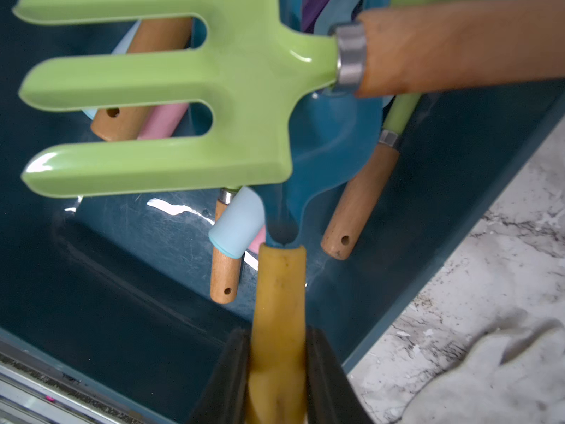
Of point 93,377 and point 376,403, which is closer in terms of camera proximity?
point 93,377

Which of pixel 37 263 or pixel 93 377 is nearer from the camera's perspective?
pixel 93 377

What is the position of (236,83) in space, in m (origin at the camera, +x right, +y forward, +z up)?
(-0.012, 0.061, 0.032)

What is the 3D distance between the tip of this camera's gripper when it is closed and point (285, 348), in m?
0.019

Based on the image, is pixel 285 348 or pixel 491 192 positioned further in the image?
pixel 491 192

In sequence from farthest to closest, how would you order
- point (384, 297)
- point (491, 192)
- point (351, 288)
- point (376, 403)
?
point (376, 403)
point (351, 288)
point (384, 297)
point (491, 192)

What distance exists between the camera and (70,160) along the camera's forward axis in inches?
2.33

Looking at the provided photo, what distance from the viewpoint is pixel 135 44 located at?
12.7cm

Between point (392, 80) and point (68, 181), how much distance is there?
8.9 cm

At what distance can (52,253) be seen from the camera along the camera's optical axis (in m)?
0.179

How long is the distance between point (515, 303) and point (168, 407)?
28.1 centimetres

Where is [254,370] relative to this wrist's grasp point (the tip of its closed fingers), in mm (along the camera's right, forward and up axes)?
(-5, -17, 1)

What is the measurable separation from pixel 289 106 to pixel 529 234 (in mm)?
234

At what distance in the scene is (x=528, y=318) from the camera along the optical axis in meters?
0.212

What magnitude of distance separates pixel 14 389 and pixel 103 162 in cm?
35.7

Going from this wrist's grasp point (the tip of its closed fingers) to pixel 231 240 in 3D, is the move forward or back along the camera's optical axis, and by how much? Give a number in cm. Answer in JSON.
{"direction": "forward", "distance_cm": 3.8}

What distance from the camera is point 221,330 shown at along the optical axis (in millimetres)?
213

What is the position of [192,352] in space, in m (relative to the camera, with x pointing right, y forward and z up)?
(-0.075, 0.193, -0.108)

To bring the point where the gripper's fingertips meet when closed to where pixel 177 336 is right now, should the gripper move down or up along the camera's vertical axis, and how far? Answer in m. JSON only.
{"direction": "down", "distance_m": 0.047}

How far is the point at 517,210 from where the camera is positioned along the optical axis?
7.48 inches

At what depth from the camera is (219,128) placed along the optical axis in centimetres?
6.3

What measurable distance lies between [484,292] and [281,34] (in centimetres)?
24.6

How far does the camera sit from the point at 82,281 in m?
0.183

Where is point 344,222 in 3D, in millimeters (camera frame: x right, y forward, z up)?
(42, 165, -7)

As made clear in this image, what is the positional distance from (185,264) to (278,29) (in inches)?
7.28

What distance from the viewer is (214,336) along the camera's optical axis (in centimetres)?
21.0

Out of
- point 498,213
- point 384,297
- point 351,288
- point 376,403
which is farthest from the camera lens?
point 376,403
